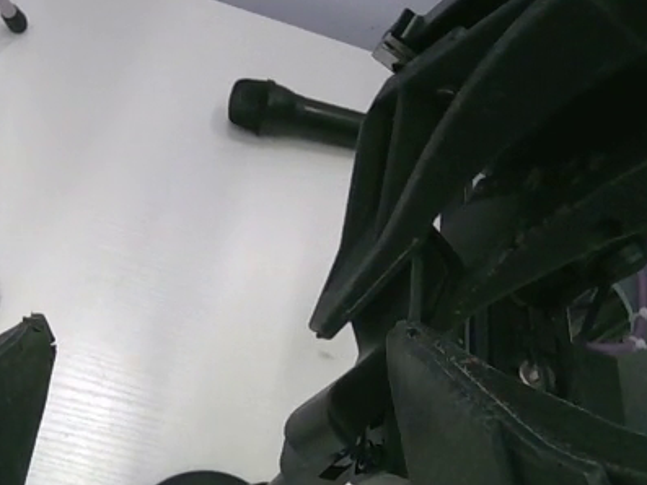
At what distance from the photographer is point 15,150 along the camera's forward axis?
496 millimetres

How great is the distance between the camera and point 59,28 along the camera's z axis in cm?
59.5

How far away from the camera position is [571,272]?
49.9 centimetres

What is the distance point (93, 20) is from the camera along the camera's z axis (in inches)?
24.31

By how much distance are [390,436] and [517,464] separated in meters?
0.082

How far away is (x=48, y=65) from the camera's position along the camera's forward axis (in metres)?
0.561

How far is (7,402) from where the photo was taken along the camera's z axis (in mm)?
116

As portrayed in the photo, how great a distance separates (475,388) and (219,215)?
43.6 cm

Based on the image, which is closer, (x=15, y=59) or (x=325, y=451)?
(x=325, y=451)

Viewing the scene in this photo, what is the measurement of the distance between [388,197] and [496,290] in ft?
0.129

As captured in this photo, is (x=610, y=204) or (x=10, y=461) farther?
(x=610, y=204)

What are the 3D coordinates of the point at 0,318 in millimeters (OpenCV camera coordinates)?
(-220, 52, 411)

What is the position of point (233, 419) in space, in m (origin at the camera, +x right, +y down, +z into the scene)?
(-0.061, 0.120, 0.425)

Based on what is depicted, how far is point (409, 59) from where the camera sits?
0.200m

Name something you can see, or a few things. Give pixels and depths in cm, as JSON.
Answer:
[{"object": "black microphone", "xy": [294, 111], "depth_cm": 57.4}]

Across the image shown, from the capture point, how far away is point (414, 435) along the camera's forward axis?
5.14 inches

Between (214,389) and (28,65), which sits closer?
(214,389)

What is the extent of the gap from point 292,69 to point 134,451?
0.424 metres
